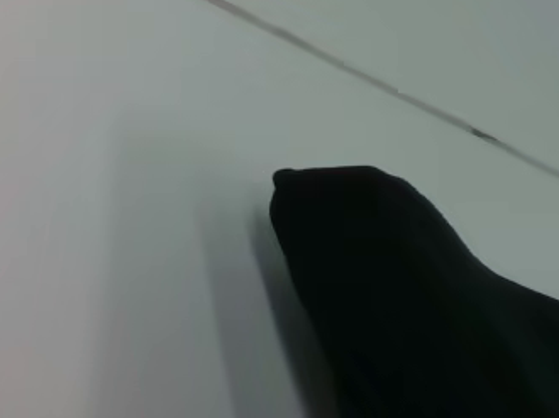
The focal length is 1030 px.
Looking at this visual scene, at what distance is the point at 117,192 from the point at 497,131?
0.739 ft

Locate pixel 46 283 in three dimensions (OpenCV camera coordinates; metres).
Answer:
(-0.047, 0.015, 0.212)

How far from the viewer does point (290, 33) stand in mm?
344

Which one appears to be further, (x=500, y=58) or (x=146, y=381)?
(x=500, y=58)

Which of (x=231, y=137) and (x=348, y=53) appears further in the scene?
(x=348, y=53)

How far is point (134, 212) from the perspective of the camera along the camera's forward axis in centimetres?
24.2

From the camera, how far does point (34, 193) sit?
224 millimetres

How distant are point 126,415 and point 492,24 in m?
0.34

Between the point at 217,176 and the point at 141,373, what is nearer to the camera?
the point at 141,373

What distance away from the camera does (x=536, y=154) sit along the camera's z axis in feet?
1.45

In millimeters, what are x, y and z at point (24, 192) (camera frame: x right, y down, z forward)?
(-54, -4, 222)

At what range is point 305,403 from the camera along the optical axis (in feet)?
0.81

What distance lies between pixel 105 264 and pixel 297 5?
162 mm

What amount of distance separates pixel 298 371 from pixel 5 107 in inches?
3.64

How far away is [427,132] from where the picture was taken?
37.9cm

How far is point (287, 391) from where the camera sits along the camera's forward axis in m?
0.25

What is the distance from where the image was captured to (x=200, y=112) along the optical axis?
283 millimetres
